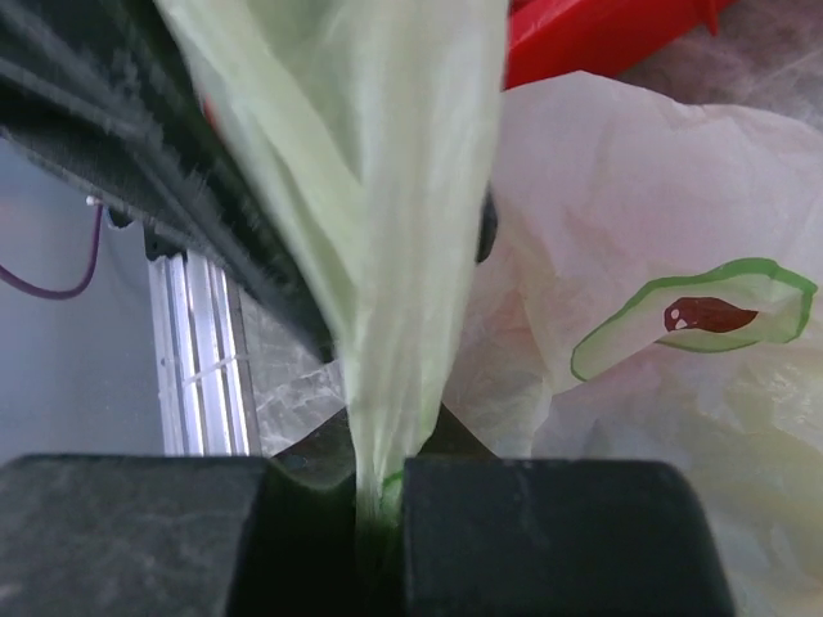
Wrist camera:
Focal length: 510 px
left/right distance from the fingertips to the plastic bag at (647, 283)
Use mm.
Approximately 63 mm to the right.
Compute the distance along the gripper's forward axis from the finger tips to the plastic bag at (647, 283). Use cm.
0.6 cm.
